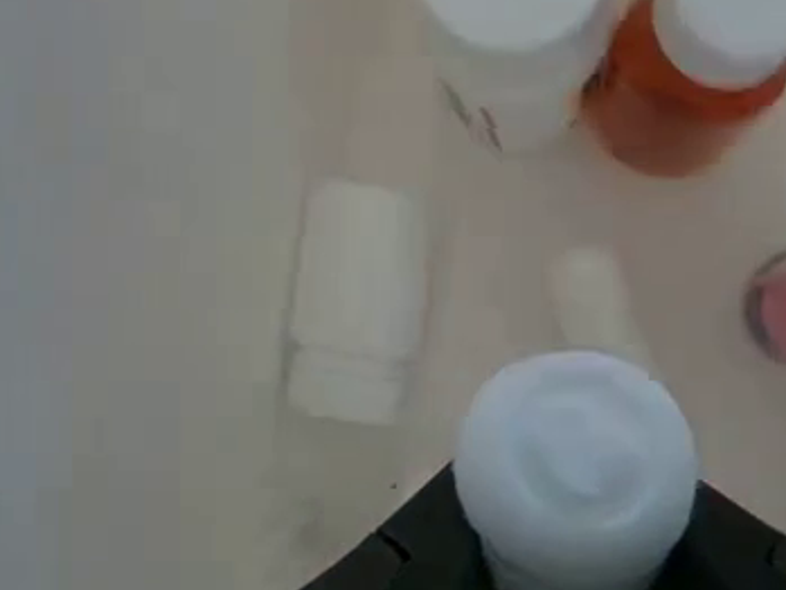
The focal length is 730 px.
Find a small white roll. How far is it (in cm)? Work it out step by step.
Position in the image: (575, 478)
Opposite edges: (476, 532), (698, 467)
Apparent size = sqrt((698 - 476)**2 + (532 - 467)**2) = 231 px
Physical size ~ 2.5 cm
Depth = focal length * physical size / apparent size = 730 * 2.5 / 231 = 7.9 cm
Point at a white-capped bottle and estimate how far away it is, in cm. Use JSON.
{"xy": [510, 30], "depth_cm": 16.1}
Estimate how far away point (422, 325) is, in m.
0.244
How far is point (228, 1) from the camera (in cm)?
25.5
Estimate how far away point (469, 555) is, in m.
0.074
